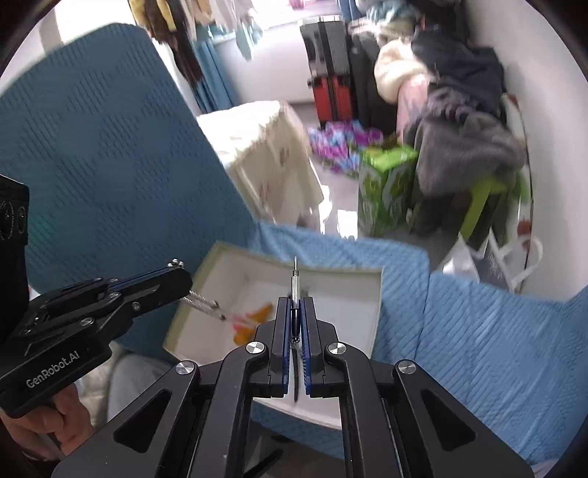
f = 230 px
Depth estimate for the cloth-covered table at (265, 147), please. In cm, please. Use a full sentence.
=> The range from the camera to the cloth-covered table at (265, 147) is 54.0 centimetres.
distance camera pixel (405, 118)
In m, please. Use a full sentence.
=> Looking through the camera, pixel (405, 118) is about 0.747 metres away.
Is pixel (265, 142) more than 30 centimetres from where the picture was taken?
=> yes
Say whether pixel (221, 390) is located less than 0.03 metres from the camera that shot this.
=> no
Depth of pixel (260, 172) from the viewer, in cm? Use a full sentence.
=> The camera sees pixel (260, 172) at a depth of 53.9 centimetres.
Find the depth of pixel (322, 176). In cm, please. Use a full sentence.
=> The z-distance from the camera to pixel (322, 176) is 117.5 centimetres.
